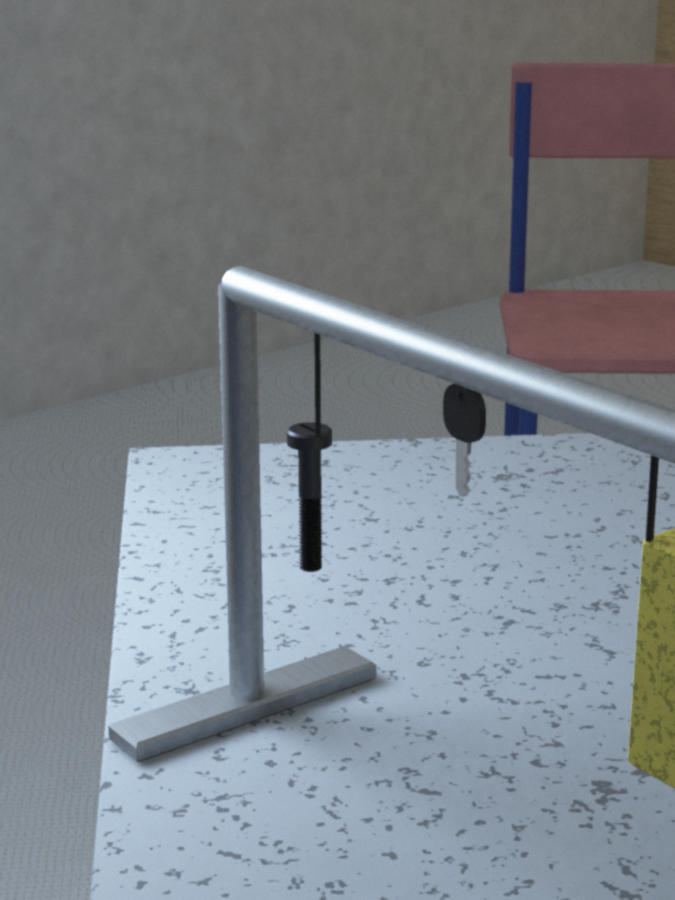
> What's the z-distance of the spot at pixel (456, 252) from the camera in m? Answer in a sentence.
The spot at pixel (456, 252) sits 4.56 m from the camera.
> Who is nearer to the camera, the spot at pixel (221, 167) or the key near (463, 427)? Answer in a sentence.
Comparing the spot at pixel (221, 167) and the key near (463, 427), the smaller distance from the camera belongs to the key near (463, 427).
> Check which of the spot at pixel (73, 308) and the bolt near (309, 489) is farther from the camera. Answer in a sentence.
Looking at the spot at pixel (73, 308) and the bolt near (309, 489), the one further back is the spot at pixel (73, 308).
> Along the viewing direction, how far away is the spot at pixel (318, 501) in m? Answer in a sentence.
The spot at pixel (318, 501) lies at roughly 0.83 m from the camera.
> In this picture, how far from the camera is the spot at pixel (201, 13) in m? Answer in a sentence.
Measured from the camera, the spot at pixel (201, 13) is 3.78 m away.
